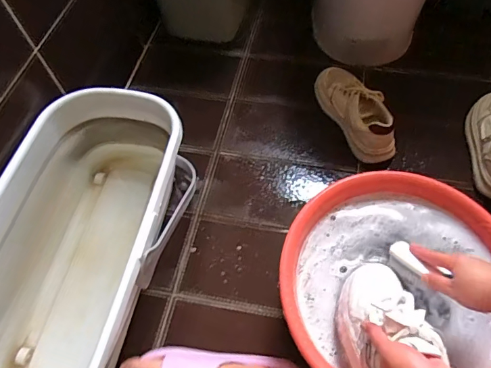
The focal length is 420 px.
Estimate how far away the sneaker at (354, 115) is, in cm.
88.4
